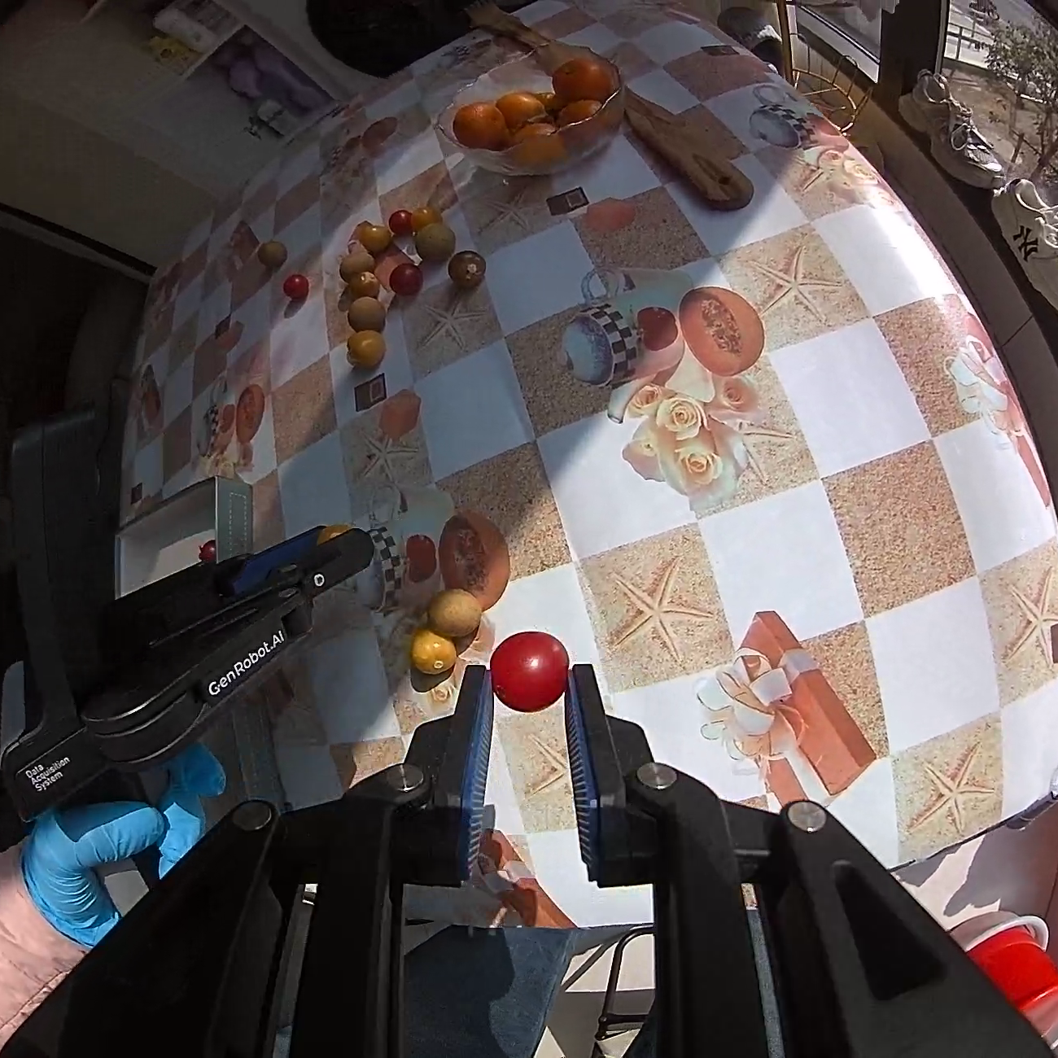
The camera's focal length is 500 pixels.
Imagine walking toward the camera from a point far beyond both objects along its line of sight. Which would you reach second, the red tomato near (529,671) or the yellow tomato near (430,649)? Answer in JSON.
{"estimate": "the red tomato"}

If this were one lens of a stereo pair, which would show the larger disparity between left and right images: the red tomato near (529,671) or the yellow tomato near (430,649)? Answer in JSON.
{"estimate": "the red tomato"}

